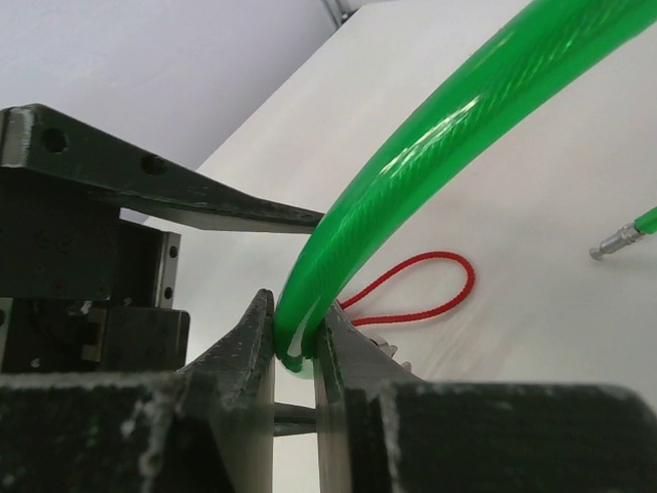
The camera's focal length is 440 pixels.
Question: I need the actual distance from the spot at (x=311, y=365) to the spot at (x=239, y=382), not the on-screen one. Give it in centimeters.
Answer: 4.8 cm.

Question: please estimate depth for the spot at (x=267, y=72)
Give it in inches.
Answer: 31.4 in.

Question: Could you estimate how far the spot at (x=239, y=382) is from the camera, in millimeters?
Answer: 73 mm.

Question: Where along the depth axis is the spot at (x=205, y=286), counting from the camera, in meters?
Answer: 0.499 m.

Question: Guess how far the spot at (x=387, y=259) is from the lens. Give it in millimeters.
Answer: 396 mm.

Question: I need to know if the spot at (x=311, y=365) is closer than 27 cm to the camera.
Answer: Yes.

